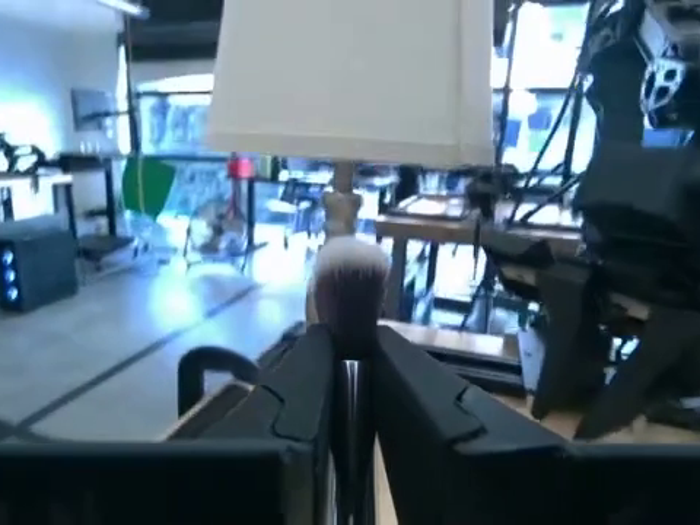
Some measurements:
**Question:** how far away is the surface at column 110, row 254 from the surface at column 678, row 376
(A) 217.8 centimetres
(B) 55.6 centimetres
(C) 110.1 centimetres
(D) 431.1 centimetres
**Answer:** (D) 431.1 centimetres

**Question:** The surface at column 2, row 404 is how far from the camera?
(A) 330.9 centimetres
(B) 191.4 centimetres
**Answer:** (B) 191.4 centimetres

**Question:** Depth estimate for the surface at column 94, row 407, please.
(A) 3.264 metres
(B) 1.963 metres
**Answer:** (B) 1.963 metres

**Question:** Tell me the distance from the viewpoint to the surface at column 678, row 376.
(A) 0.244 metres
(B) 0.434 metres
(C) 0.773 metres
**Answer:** (A) 0.244 metres

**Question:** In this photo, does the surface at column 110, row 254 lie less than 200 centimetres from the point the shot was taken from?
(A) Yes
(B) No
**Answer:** (B) No

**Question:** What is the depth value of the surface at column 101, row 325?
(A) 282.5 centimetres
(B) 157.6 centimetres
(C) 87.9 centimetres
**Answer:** (A) 282.5 centimetres

